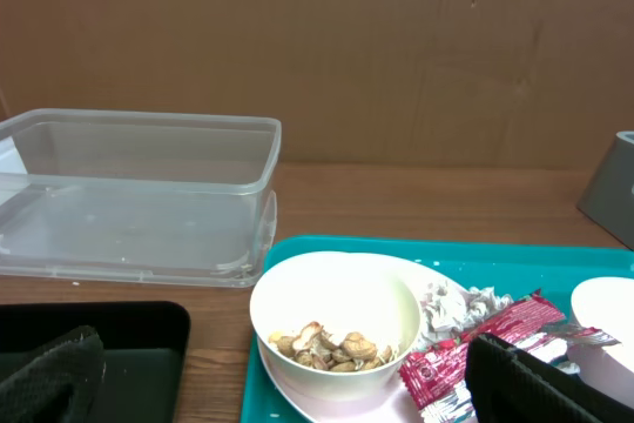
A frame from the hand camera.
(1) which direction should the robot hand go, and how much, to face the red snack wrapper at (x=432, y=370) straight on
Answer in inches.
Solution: right by 3.5 in; down by 4.5 in
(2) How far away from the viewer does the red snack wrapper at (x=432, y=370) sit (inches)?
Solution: 9.0 in
